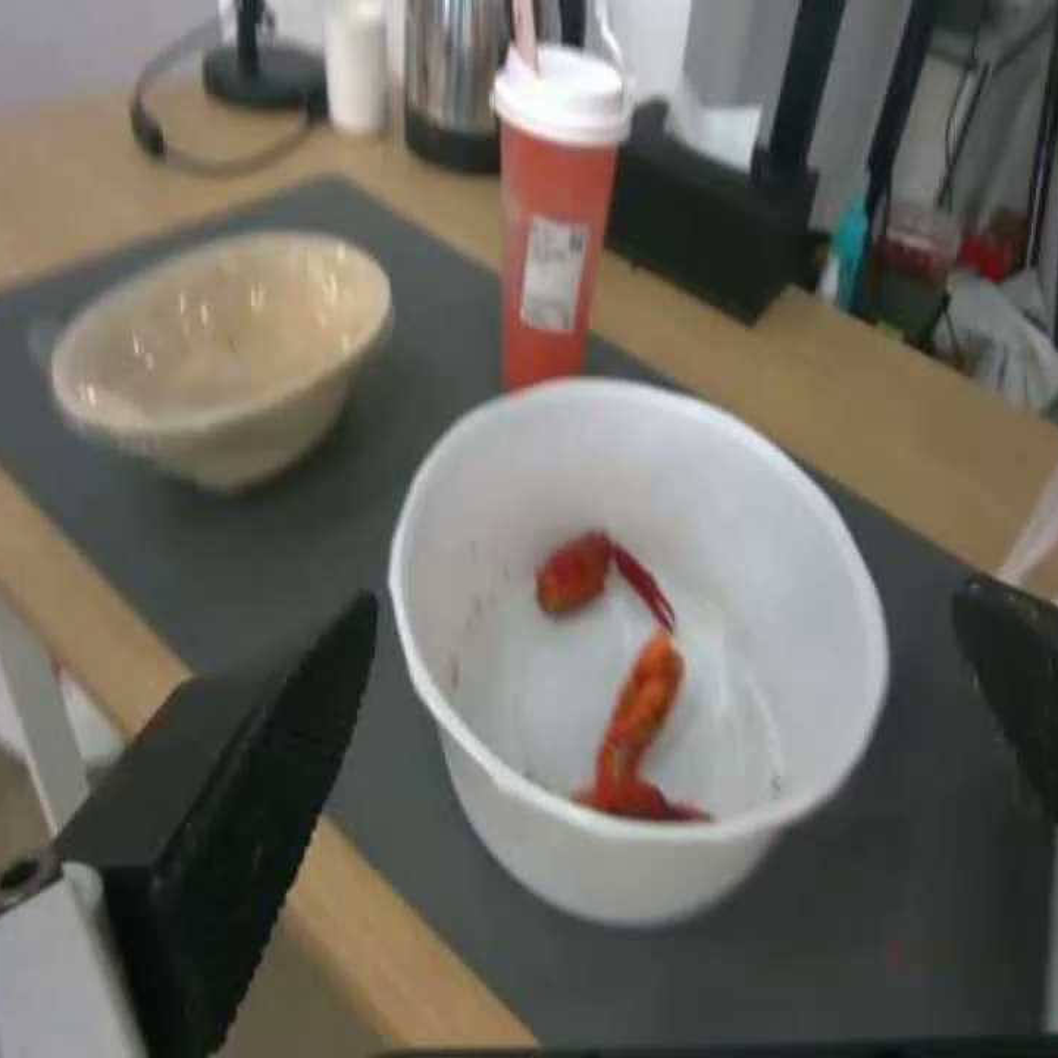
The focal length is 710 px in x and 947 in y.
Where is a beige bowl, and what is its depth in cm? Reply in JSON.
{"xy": [215, 362], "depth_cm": 49.7}
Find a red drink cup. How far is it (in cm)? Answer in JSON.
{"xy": [562, 115], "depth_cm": 42.8}
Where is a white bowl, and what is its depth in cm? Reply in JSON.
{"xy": [748, 548], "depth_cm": 43.3}
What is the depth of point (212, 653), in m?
0.387
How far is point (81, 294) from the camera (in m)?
0.555
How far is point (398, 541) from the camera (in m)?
0.323
